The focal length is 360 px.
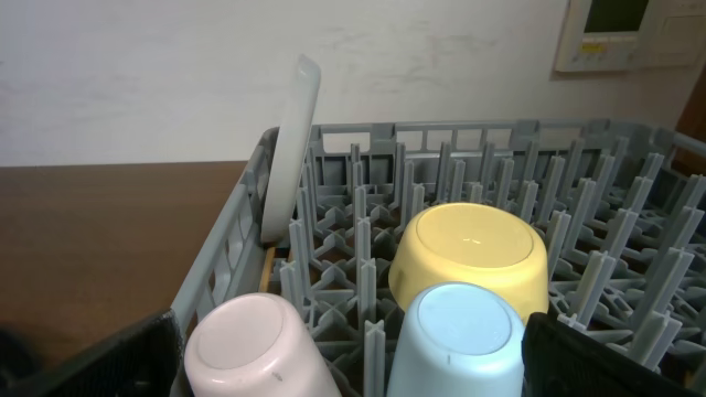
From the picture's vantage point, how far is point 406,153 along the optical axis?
1.592 ft

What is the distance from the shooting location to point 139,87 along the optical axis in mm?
572

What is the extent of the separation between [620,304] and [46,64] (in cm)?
80.4

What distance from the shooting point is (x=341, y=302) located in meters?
0.305

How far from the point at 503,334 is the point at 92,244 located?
1.508ft

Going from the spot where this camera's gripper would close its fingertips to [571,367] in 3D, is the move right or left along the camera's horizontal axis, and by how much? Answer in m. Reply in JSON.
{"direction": "right", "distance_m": 0.047}

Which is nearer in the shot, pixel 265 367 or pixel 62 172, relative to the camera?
pixel 265 367

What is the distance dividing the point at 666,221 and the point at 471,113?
1.037 ft

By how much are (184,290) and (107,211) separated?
0.376m

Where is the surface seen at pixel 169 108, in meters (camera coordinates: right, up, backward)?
(-0.299, 0.147, -0.590)

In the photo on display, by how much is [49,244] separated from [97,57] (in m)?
0.300

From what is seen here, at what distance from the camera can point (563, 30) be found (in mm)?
550

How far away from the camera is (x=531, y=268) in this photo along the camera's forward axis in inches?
9.08

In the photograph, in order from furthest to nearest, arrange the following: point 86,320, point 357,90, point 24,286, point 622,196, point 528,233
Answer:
point 357,90 → point 622,196 → point 24,286 → point 86,320 → point 528,233

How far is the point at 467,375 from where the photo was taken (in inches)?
6.00

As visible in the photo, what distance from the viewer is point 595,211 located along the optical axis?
41.3cm

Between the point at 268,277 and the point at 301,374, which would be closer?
the point at 301,374

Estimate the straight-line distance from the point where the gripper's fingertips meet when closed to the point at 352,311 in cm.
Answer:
21.6

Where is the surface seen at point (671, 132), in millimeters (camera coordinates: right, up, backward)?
(393, 79, -433)

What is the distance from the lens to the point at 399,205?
46.3cm

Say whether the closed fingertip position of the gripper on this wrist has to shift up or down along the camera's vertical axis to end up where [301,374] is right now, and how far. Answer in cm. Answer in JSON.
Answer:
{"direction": "down", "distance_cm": 4.9}

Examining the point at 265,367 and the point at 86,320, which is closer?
the point at 265,367

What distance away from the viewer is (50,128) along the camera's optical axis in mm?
601

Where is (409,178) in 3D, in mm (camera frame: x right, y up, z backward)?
(73, 23, -437)

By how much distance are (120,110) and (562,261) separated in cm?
66.7

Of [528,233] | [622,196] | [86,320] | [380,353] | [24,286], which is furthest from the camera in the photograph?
[622,196]

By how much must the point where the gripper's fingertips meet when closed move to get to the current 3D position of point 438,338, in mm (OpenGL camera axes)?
(41, -30, -70)
